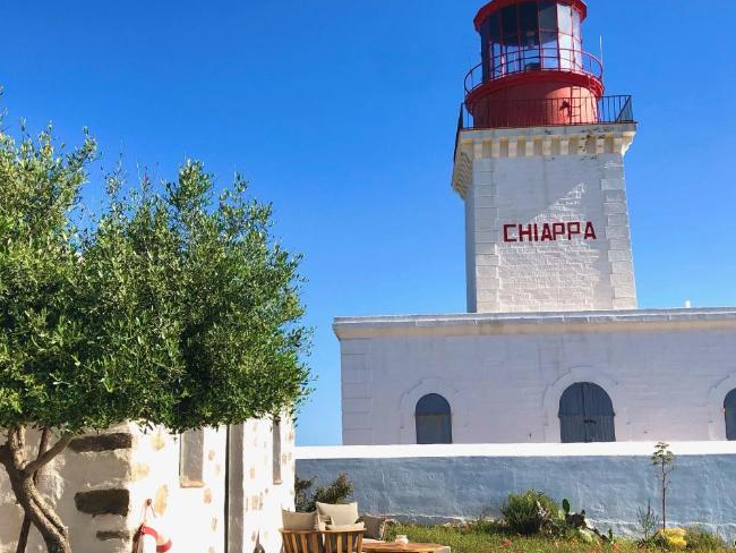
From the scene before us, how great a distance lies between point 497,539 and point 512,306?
993 centimetres

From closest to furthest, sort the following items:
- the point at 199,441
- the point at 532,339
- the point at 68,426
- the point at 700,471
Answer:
the point at 68,426
the point at 199,441
the point at 700,471
the point at 532,339

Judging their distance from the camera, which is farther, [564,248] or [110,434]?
[564,248]

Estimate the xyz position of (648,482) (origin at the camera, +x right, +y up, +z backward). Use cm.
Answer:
(492, -361, -1466)

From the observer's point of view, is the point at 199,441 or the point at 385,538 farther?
the point at 385,538

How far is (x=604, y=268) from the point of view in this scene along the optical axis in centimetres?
2269

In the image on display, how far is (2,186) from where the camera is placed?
5822 millimetres

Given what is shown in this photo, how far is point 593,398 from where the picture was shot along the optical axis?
1978 centimetres

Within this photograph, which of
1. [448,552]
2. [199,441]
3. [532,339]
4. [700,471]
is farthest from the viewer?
[532,339]

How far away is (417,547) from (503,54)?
1690cm

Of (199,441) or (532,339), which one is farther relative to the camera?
(532,339)

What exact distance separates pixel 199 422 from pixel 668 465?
1098 centimetres

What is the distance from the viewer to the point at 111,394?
17.2 ft

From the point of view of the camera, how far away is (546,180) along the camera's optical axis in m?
23.3

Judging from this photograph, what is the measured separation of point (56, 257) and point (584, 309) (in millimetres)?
17863

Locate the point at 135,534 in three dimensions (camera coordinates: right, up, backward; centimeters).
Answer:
(-176, -195, -623)

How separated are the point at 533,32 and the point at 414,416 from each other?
1124 centimetres

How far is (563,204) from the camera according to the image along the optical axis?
76.1 ft

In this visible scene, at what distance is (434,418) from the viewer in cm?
1987

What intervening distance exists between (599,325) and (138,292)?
16.0 m

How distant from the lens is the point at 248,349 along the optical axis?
5.93 metres

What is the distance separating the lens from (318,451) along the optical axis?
15.4m

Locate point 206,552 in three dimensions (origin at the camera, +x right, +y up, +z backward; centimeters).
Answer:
(-158, -269, -807)
